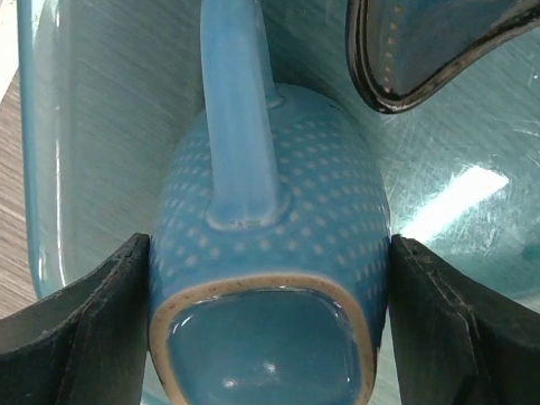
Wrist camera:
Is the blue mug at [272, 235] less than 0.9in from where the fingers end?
No.
